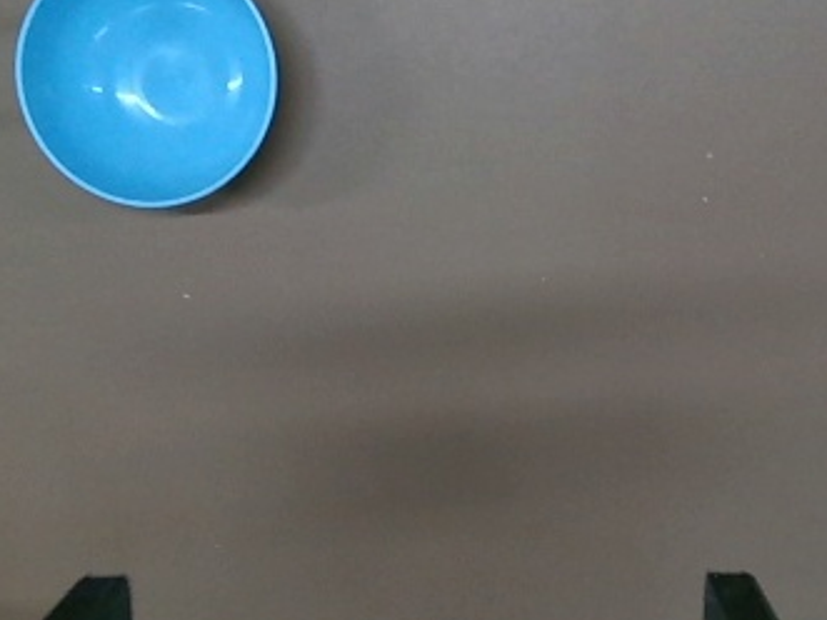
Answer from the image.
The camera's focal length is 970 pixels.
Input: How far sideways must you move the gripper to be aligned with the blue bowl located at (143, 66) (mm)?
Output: For the blue bowl located at (143, 66): 178 millimetres left.
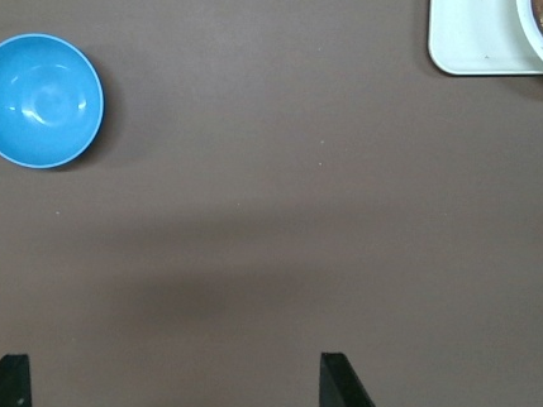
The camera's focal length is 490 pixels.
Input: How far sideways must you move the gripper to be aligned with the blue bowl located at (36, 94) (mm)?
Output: For the blue bowl located at (36, 94): 178 millimetres left.
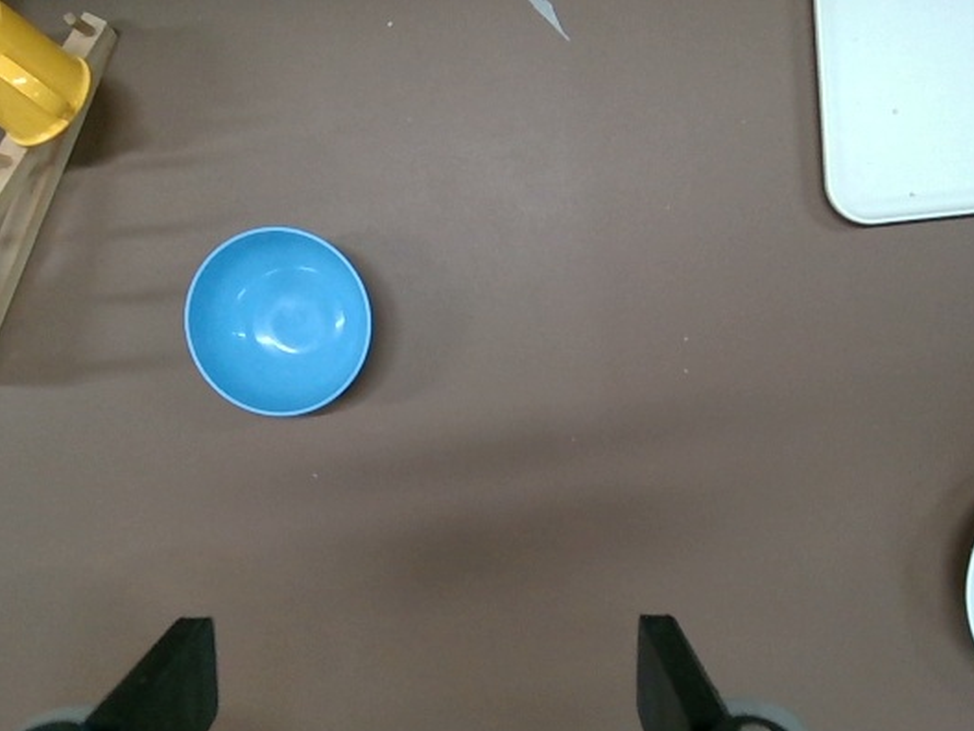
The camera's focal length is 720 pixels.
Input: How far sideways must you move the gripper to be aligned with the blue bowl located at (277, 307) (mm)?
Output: For the blue bowl located at (277, 307): 142 millimetres left.
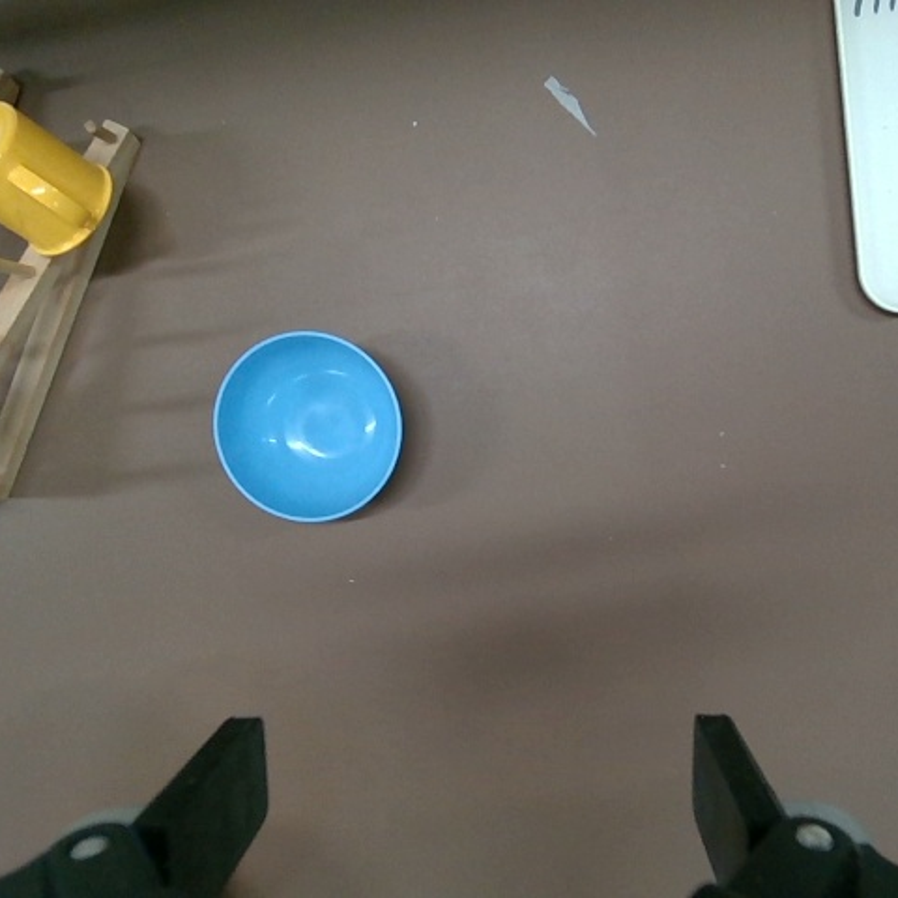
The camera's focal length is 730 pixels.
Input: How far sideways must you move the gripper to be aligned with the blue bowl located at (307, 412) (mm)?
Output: For the blue bowl located at (307, 412): 158 millimetres left.
